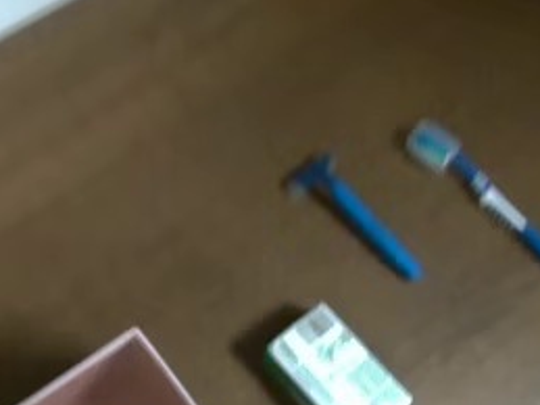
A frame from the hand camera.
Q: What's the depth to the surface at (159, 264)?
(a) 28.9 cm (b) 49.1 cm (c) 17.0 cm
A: b
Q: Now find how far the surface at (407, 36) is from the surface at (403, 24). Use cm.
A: 1.4 cm.
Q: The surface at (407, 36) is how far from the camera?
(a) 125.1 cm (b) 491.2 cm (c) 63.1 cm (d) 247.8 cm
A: c
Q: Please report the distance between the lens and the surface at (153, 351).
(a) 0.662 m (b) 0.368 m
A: b
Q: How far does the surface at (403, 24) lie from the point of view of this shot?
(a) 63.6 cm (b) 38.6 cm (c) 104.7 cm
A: a
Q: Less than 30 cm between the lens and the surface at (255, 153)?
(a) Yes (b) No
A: b
